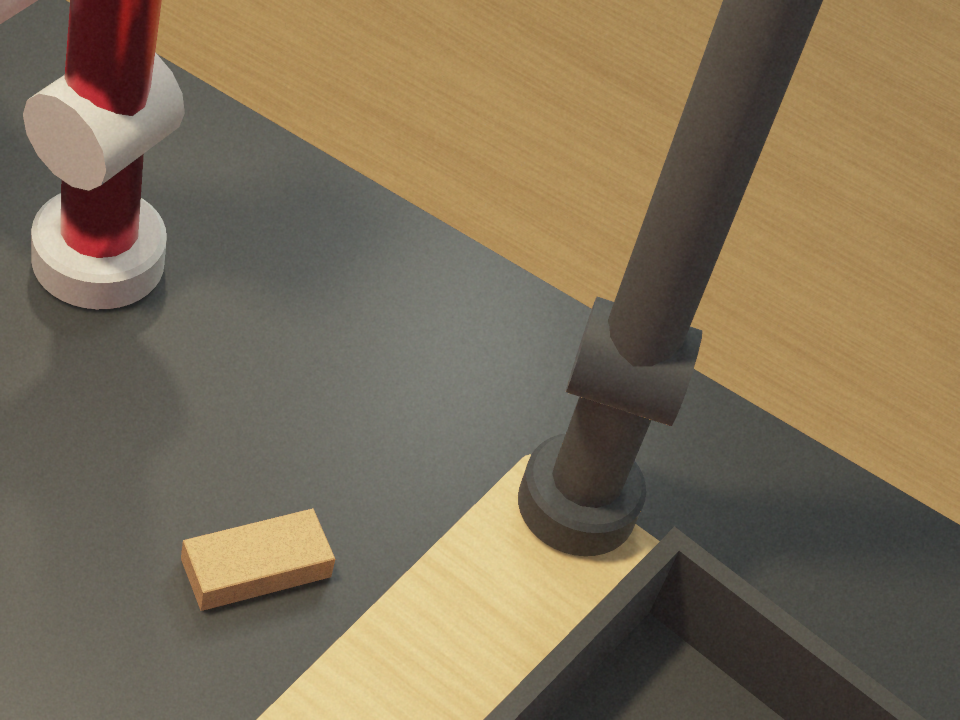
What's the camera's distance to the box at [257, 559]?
1.13 meters
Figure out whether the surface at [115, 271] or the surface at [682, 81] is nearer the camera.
the surface at [115, 271]
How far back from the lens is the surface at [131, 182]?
1.20 meters
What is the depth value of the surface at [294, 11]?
2.86 meters
